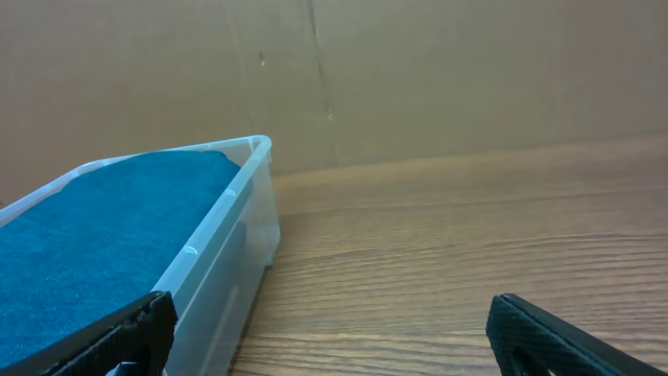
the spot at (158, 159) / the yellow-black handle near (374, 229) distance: can't see any yellow-black handle
